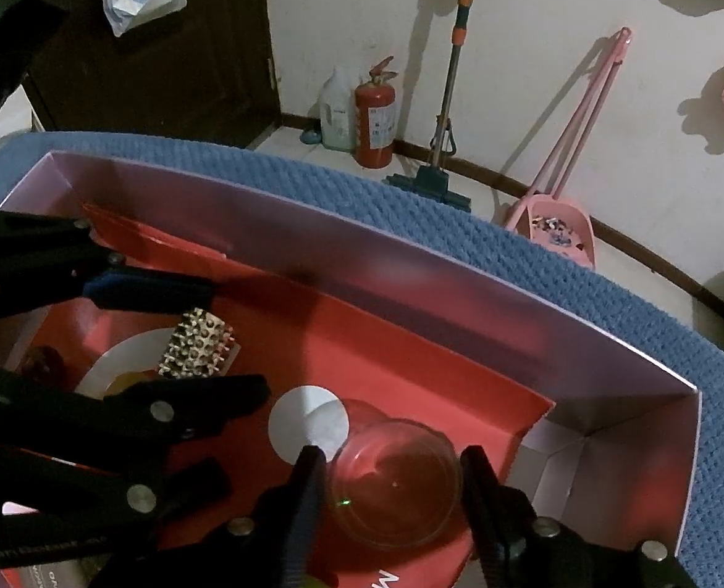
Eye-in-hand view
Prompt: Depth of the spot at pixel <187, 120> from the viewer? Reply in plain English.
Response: The spot at pixel <187, 120> sits about 102.1 centimeters away.

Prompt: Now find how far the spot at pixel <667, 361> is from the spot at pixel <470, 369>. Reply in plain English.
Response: Straight line: 13.1 centimeters.

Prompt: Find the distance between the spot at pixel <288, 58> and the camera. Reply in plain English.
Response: It's about 117.8 centimeters away.

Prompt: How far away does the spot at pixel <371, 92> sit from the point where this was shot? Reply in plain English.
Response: I'd estimate 106.7 centimeters.

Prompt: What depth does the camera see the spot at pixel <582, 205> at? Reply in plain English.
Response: 109.7 centimeters from the camera.

